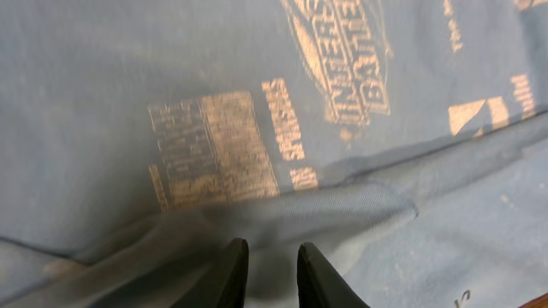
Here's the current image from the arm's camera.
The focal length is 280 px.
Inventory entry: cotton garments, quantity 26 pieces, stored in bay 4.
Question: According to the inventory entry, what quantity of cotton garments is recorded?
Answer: The recorded quantity is 26 pieces.

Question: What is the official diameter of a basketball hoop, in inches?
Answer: 18 inches

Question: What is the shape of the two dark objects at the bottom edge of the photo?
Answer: They are narrow and taper towards their upper ends.

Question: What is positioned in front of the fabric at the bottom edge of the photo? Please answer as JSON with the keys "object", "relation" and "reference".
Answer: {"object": "gripper fingers", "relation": "in front of", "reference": "fabric"}

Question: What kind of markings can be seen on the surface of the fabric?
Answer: The fabric bears printed lettering and logos in an orange-tan colour.

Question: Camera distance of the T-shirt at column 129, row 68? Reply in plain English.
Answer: Looks like 5.2 inches.

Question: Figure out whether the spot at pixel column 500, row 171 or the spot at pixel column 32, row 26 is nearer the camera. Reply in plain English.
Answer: Closer: the spot at pixel column 32, row 26

